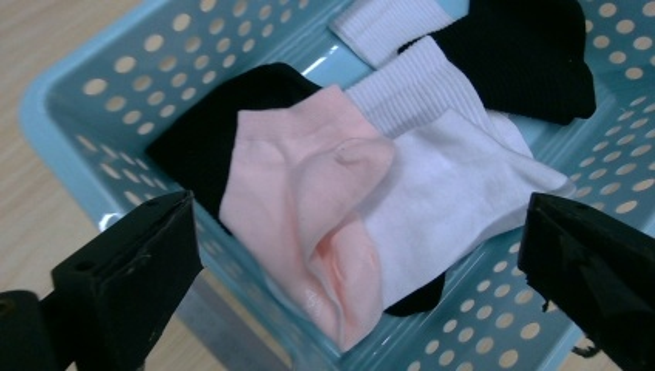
Depth ordering question: the pink sock near (309,224) in front of the surface at (386,71) relative to the camera? yes
What's the z-distance of the black sock near (524,53) from the camera? Give it in centimeters. around 21.8 centimeters
nearer the camera? the white sock near (454,186) or the surface at (108,156) the surface at (108,156)
What's the 3D distance the pink sock near (309,224) to the black sock near (524,53)? Give it in centimeters. around 18.1 centimeters
Now find how far the surface at (108,156) is from the white sock near (454,186). Give it in centimeters. around 17.6 centimeters
Can you tell how far the surface at (526,292) is from the camera? Give it in centimeters. around 16.0 centimeters
